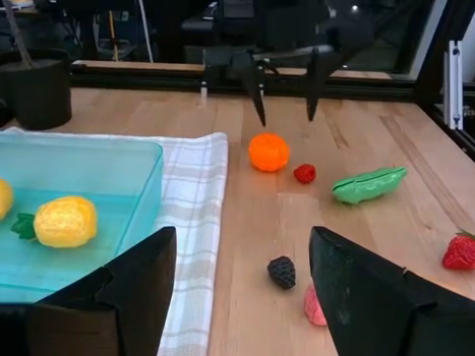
- How wide must the gripper open to fit around the yellow toy pineapple at [61, 225]?
- Around 40 mm.
- The yellow toy pineapple at [61, 225] length?
- Around 77 mm.
- how far away is the yellow toy pineapple at [61, 225] from the camera in this shot
- Around 283 mm.
